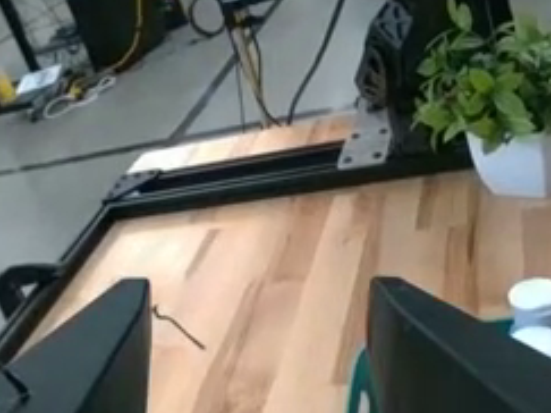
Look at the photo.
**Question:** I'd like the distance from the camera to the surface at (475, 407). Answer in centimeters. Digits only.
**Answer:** 7.7

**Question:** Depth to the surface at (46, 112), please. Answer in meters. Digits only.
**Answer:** 4.644

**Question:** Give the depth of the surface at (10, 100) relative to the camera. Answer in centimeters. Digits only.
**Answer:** 478.2

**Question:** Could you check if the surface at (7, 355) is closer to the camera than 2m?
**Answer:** yes

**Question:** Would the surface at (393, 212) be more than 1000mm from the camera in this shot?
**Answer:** no

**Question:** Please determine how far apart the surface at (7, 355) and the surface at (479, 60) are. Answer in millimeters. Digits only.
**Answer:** 491

